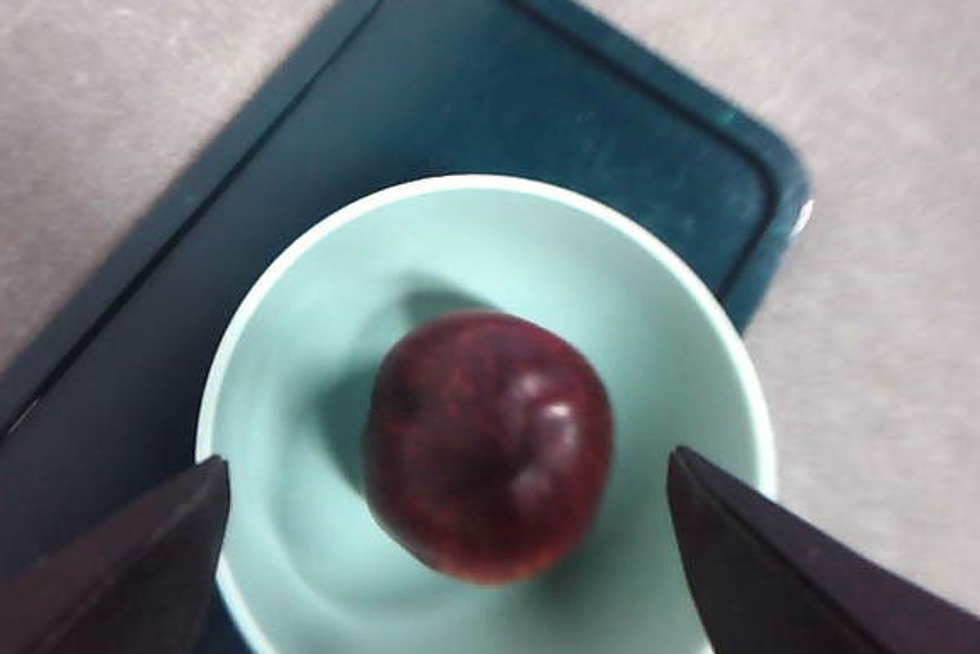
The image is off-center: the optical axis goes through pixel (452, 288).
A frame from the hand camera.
Measured from the gripper fingertips, where does the dark maroon plum sit? Use millimetres and the camera axes x forward, y left, z up, and give x, y, z. -> (39, -7, -4)
